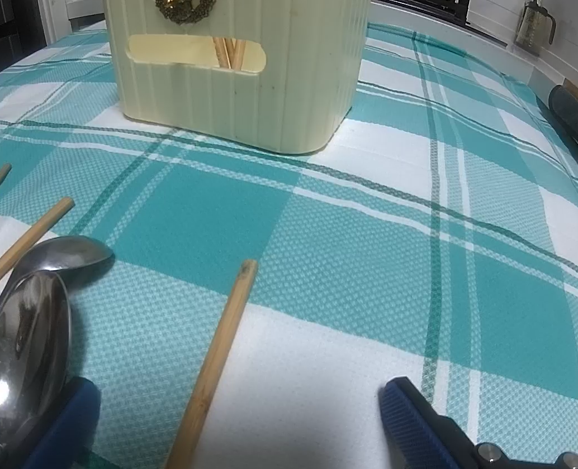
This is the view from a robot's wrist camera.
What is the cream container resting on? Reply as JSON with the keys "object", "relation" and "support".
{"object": "cream container", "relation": "on", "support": "checked tablecloth"}
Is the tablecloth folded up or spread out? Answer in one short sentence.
The tablecloth is spread out over the table.
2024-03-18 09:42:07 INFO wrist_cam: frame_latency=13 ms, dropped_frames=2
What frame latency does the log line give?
13 ms
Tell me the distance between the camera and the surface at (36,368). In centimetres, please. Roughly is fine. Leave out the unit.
8
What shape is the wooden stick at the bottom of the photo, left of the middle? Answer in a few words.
Long, thin and straight
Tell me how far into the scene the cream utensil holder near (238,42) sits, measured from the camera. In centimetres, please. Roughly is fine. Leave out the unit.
17
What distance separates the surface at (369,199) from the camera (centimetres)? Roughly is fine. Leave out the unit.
18
